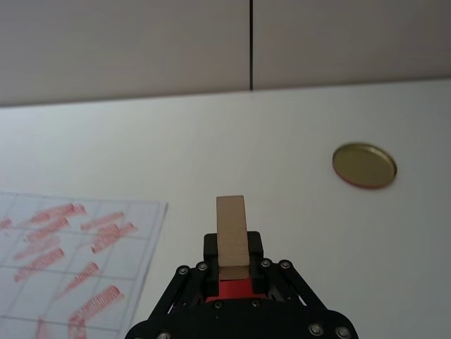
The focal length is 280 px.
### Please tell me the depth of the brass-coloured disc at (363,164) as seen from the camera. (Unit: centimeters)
The depth is 31.2 cm.

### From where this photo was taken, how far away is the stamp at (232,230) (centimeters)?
Estimated at 16.7 cm.

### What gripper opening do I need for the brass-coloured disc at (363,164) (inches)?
It measures about 2.7 in.

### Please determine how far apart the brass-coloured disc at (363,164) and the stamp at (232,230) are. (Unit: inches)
roughly 8.4 in

